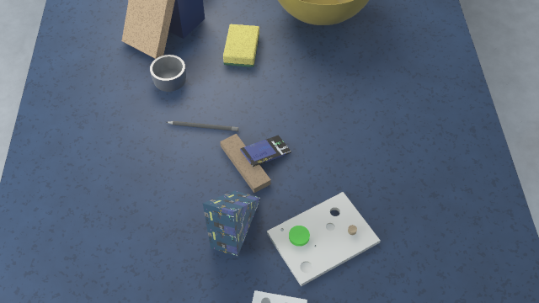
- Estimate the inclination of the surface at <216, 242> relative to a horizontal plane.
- ~90 deg
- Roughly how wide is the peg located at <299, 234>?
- ~3.6 cm
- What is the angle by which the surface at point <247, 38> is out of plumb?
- ~90 deg
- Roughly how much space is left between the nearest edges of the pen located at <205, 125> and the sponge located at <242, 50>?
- ~16.7 cm
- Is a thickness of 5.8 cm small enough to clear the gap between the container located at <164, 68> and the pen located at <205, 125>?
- Yes
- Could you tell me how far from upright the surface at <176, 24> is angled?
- ~0 deg
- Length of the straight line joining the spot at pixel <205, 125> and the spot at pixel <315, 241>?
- ~32.7 cm
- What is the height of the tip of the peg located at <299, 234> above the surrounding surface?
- ~0.8 cm
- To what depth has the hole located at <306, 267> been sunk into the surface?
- ~0.3 cm
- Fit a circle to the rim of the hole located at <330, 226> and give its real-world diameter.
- ~1.6 cm
